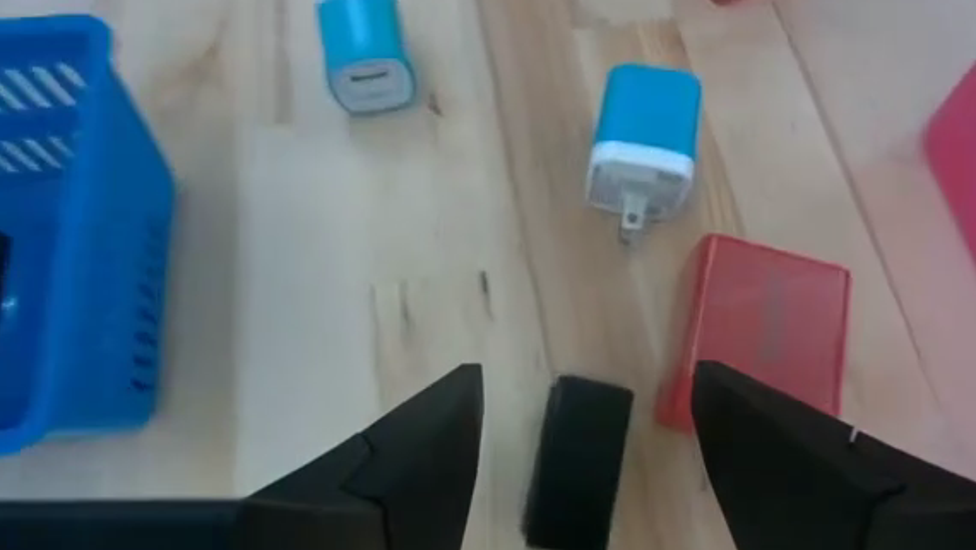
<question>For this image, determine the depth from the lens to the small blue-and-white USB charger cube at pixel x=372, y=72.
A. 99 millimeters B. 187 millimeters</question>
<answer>B.</answer>
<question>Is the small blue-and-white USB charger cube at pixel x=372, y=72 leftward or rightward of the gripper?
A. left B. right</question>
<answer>A.</answer>
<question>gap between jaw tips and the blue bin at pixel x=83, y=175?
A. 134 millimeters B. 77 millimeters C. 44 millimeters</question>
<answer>A.</answer>
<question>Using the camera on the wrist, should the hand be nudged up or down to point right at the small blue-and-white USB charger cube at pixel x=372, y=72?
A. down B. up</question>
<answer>B.</answer>
